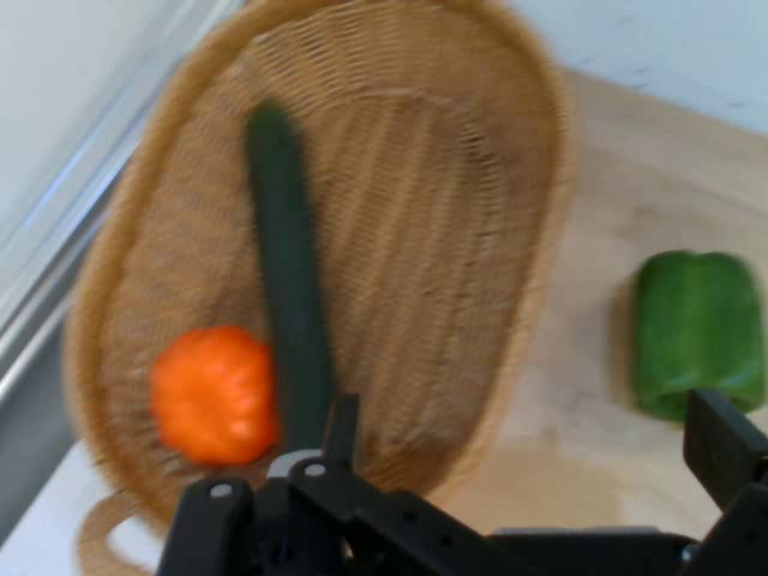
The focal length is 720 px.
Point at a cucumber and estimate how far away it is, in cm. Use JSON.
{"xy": [276, 156], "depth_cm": 46.9}
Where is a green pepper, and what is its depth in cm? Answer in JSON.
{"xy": [697, 300], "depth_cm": 35.4}
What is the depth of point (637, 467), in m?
0.39
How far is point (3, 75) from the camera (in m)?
0.58
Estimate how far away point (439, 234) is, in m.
0.46
